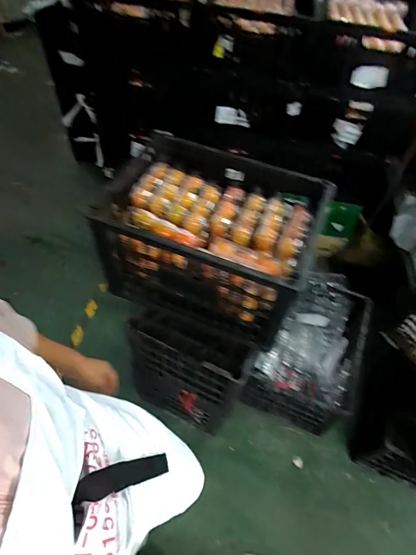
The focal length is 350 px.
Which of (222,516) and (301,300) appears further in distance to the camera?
(301,300)

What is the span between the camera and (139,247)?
778 mm

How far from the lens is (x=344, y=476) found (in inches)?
47.28

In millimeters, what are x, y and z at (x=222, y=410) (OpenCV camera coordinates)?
(44, 406, 1061)

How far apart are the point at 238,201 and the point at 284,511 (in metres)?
1.033

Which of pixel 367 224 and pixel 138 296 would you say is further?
pixel 367 224

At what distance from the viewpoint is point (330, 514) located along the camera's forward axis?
1142 millimetres

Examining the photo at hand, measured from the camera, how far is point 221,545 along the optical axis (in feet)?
3.600

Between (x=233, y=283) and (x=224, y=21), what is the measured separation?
1.077 meters

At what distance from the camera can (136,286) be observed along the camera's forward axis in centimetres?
92.0

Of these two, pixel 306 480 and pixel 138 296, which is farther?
pixel 306 480

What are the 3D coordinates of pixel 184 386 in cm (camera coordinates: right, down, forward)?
(-7.1, 32.6, 104.9)

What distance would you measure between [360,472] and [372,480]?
5.0cm

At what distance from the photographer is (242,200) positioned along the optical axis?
910mm

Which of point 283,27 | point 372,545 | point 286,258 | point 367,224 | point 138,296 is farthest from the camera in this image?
point 367,224

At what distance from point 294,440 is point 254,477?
0.196 m

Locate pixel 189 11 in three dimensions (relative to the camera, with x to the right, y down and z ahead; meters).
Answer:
(-0.060, -0.885, 1.166)

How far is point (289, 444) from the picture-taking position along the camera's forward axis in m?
1.294

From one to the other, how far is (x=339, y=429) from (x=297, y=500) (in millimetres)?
287

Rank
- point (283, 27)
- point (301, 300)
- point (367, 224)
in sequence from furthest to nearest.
point (367, 224) > point (301, 300) > point (283, 27)

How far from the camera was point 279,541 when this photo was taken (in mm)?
1109

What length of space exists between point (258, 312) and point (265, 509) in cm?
80.1

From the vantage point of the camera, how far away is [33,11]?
6.163 feet
